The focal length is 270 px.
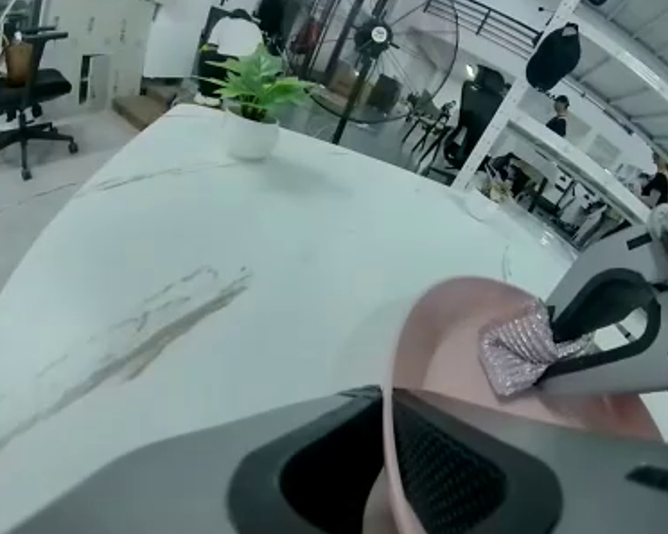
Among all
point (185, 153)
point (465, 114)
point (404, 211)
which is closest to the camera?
point (185, 153)

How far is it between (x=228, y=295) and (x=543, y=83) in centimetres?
111.4

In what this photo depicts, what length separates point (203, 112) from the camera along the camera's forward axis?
33.6 cm

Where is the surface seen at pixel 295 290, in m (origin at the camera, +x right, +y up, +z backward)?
(-0.023, -0.014, -0.161)

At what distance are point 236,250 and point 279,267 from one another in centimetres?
2.9

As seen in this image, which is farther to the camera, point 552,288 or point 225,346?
point 552,288

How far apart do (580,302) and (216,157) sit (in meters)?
0.323

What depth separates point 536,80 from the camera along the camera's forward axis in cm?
64.7

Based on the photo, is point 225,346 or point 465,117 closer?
point 225,346

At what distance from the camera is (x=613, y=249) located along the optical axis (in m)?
0.107

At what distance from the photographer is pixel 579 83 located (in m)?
0.876

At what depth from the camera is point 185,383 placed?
0.102m

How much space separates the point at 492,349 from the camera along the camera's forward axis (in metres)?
0.158

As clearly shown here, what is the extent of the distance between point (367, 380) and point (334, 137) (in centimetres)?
137.4

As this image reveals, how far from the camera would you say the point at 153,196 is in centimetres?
17.8

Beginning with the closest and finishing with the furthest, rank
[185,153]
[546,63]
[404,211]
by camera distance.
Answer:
1. [185,153]
2. [404,211]
3. [546,63]

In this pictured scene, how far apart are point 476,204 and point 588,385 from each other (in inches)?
14.43

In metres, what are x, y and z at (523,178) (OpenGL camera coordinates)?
(1.528, 0.732, -1.811)

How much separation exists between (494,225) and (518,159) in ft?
5.901

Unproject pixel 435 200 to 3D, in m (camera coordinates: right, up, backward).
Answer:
(0.160, 0.107, -0.403)

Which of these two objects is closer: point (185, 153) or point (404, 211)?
point (185, 153)

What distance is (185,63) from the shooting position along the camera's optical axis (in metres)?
2.128

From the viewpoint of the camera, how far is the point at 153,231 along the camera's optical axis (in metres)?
0.155
